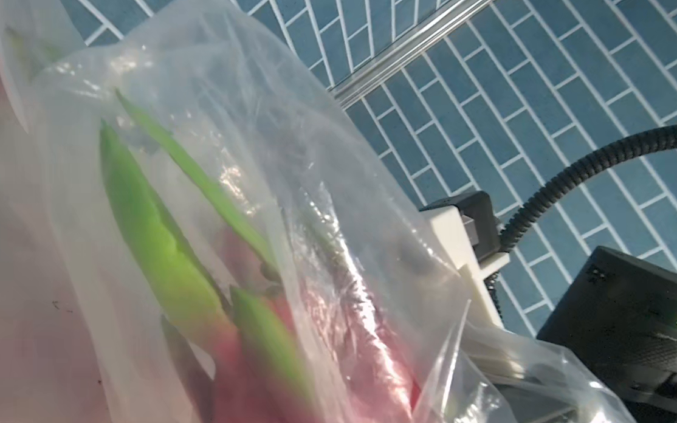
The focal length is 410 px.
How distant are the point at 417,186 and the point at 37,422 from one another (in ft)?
2.228

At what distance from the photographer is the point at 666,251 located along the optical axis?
0.715m

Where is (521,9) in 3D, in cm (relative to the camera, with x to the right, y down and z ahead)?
(28.3, -29.8, 80.9)

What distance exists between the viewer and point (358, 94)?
2.710ft

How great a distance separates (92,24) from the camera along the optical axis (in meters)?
0.430

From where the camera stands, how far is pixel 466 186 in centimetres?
77.2

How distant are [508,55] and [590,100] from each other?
141 millimetres

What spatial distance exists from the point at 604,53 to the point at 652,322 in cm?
66.1

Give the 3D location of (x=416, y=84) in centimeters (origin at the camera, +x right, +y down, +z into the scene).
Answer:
(12.6, -20.2, 81.3)

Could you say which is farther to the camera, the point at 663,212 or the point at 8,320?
the point at 663,212

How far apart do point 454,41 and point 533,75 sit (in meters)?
0.139

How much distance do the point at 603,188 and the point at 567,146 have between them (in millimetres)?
80

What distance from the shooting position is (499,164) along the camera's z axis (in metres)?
0.771

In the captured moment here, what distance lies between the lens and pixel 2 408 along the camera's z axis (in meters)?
0.179

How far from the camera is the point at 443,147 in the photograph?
0.788 metres

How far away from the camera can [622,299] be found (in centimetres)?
23.3

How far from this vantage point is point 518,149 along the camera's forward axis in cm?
77.1

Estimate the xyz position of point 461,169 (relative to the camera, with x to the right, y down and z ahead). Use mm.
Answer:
(199, -57, 777)

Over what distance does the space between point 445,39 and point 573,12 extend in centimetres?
18.6
